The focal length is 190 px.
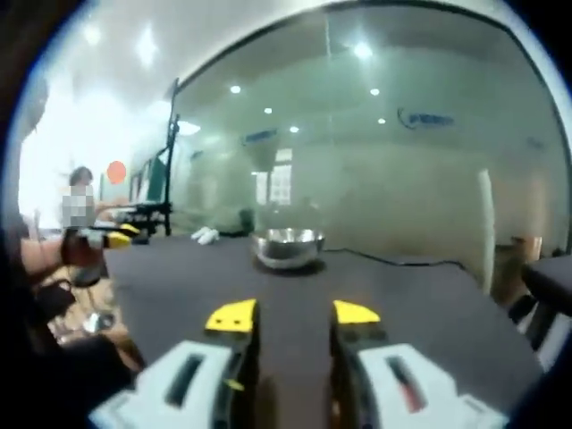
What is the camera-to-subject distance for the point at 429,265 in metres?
0.46

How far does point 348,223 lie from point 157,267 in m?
0.68

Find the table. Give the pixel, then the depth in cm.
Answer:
[412,286], 34.0 cm

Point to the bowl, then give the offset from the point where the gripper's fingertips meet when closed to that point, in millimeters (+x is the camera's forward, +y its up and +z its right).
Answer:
[287,247], offset (289, -12, -29)

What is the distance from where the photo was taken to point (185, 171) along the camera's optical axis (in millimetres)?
1400

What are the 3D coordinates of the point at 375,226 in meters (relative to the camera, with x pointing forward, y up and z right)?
(0.677, -0.038, 0.309)

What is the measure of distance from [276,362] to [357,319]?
5.65 inches

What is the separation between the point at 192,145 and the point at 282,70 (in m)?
0.97

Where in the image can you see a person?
[79, 192]

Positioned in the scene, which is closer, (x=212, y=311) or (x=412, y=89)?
(x=212, y=311)

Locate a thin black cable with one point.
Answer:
(410,264)

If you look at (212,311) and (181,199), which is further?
(181,199)

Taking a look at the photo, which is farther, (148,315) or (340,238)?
(340,238)

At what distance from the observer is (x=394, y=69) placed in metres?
0.55

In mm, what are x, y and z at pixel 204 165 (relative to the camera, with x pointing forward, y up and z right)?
(1233, 375, -671)

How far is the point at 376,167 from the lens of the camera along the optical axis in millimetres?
659

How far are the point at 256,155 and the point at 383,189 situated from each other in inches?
26.09

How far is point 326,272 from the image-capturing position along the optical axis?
0.46 m

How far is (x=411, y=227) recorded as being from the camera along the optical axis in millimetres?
604

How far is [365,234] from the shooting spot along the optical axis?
0.70m

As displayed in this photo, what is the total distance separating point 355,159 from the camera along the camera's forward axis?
700 mm
